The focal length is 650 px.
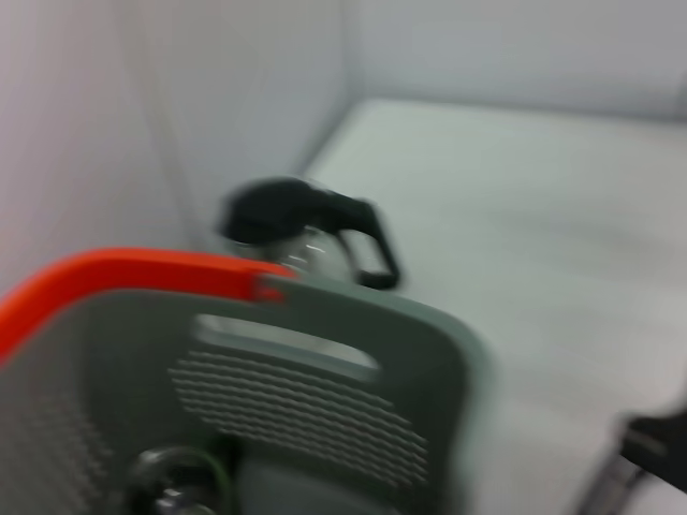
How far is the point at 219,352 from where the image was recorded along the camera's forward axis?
0.39 meters

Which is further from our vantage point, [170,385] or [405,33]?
[405,33]

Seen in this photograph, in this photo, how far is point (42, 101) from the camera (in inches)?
15.47

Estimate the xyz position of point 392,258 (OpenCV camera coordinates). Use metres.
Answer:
(0.044, -0.003, 0.508)

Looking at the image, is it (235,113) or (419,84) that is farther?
(419,84)

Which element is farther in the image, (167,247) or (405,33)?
(405,33)

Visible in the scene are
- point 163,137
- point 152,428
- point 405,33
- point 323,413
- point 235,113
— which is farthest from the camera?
point 405,33

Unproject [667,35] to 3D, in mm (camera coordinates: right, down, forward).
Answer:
(329, -225, 658)

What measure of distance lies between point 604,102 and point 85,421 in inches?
24.40

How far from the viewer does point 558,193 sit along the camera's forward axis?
2.107 feet

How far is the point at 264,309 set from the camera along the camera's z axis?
13.55 inches

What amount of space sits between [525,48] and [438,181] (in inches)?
7.38

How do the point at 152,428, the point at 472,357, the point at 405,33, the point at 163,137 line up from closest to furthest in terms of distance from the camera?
the point at 472,357
the point at 152,428
the point at 163,137
the point at 405,33

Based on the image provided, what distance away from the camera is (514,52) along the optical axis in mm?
733

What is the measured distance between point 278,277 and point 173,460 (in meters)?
0.18

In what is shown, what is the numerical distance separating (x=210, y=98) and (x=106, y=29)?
0.427 feet

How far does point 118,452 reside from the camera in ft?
1.42

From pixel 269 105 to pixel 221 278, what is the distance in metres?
0.34

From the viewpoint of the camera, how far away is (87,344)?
0.38 metres

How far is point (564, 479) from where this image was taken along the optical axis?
429 mm

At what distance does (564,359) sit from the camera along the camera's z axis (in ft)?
1.63

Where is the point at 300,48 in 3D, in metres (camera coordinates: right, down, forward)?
(-0.038, -0.221, 0.682)

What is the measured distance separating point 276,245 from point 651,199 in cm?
37.1
